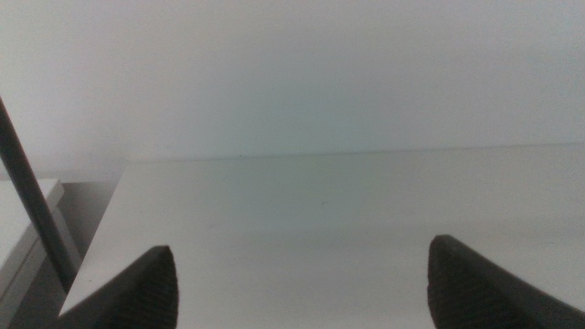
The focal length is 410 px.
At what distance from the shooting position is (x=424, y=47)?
0.576 meters

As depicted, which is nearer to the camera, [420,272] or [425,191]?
[420,272]

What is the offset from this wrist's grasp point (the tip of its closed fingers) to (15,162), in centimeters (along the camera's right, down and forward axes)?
(-27.4, -3.4, 28.5)

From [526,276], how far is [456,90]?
0.279 metres

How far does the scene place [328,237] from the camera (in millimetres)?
517

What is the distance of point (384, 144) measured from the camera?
65.6 cm

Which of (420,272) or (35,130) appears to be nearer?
(420,272)

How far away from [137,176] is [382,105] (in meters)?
0.386

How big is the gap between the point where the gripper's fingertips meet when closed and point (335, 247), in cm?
39.2

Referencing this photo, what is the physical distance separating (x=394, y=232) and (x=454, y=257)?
433 millimetres

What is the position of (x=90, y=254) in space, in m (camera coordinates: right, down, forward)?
(-0.239, 0.107, 0.496)

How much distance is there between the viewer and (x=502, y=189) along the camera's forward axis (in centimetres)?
59.5

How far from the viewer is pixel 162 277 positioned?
10.7 centimetres

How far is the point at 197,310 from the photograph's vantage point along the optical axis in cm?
43.0

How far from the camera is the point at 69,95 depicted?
59.1 cm

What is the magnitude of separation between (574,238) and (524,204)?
75 mm

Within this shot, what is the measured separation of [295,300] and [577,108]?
527 millimetres

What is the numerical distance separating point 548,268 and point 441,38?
0.319 meters

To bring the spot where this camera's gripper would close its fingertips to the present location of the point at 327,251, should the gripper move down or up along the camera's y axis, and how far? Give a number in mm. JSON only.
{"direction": "down", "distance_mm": 73}

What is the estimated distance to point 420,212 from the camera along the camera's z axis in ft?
1.819

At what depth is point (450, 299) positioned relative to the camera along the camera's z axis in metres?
0.106

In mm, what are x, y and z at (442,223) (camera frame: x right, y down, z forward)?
(194, 76, 535)

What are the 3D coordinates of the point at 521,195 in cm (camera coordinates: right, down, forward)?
(32.0, 4.2, 58.2)

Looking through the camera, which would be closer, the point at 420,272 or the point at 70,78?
the point at 420,272

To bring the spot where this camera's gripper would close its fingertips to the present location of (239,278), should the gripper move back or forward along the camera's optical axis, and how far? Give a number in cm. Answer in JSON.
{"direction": "forward", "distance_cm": 34.6}
